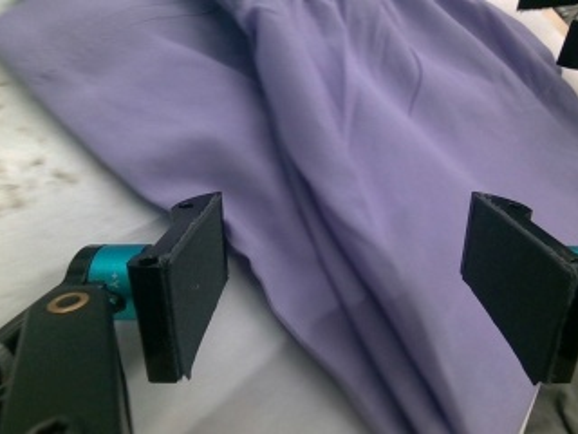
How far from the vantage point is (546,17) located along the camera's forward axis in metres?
0.340

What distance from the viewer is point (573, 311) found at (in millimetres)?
67

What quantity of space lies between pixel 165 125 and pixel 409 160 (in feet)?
0.268

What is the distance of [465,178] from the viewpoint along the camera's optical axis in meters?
0.157

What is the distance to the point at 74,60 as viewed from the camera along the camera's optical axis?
11.1 centimetres

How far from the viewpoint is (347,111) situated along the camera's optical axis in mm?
126

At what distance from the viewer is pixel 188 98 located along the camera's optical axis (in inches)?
4.72

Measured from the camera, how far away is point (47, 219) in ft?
0.312

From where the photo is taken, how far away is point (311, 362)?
0.106 metres

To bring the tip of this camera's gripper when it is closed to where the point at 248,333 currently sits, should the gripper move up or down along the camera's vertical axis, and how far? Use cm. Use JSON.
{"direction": "down", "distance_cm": 2.8}

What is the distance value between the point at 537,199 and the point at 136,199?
17.4 cm

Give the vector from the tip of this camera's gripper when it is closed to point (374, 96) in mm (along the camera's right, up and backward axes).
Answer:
(15, 46, -31)

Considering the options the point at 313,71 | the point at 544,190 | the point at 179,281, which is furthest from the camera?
the point at 544,190

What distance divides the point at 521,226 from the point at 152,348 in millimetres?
76

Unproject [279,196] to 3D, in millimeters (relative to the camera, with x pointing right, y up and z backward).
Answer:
(-2, 6, -105)

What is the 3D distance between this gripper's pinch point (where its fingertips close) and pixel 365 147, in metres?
0.031

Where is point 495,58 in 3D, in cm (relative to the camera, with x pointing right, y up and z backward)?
(10.5, 8.1, -19.3)

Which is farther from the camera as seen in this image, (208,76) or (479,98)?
(479,98)

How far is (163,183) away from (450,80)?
0.463 ft

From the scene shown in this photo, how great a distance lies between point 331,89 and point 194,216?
0.232ft

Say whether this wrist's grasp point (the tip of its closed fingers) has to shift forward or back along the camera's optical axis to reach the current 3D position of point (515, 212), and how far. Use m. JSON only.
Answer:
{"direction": "back", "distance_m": 0.024}

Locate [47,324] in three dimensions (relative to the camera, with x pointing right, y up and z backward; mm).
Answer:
(-36, -16, -60)

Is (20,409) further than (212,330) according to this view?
No

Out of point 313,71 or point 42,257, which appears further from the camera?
point 313,71

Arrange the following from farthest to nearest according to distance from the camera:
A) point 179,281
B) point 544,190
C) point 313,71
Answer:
point 544,190 → point 313,71 → point 179,281

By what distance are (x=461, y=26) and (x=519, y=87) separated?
0.044m

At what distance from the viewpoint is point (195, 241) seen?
75 millimetres
